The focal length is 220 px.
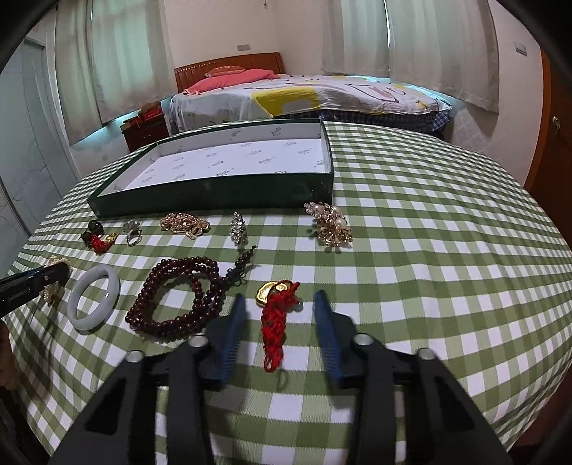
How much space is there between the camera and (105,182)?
0.833ft

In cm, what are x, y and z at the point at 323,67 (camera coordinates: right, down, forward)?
(45.5, -179.4, 163.7)

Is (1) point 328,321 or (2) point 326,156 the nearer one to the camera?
(1) point 328,321

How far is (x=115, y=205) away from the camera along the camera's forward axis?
22.0 cm

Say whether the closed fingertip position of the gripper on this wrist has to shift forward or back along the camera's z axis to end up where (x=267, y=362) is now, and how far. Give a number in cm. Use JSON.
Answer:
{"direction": "back", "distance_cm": 2.6}

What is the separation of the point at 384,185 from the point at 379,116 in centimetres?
76.1

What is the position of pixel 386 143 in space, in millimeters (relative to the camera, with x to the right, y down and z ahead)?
(188, -179, 320)

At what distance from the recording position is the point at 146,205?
0.216 metres

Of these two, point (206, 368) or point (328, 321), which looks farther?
point (328, 321)

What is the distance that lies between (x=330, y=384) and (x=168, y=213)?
22.1cm

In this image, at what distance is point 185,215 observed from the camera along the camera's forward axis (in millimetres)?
199

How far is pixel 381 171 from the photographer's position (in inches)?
9.47

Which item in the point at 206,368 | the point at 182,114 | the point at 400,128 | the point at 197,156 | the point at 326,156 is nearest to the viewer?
the point at 206,368

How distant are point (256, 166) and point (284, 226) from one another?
5.01 inches

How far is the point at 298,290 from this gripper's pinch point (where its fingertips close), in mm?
16

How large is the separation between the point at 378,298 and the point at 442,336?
51mm

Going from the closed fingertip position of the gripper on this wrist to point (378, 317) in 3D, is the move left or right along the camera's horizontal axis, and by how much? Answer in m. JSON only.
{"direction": "right", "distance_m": 0.057}

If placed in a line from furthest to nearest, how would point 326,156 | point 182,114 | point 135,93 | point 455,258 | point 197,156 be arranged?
point 135,93, point 182,114, point 197,156, point 326,156, point 455,258

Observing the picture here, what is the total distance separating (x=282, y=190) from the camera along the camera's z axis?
18.5 cm

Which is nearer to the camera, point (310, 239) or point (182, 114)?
point (310, 239)

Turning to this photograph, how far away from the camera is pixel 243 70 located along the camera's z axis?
5.651 ft

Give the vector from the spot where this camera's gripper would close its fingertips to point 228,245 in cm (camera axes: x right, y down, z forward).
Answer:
(-4.1, -3.7, 4.4)

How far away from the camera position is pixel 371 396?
1.88 inches

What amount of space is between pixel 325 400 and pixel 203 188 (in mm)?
191

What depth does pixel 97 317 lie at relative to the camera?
0.120 metres

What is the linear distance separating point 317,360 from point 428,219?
0.163m

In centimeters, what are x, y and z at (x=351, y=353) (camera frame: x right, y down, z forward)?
(2.7, 4.0, 7.1)
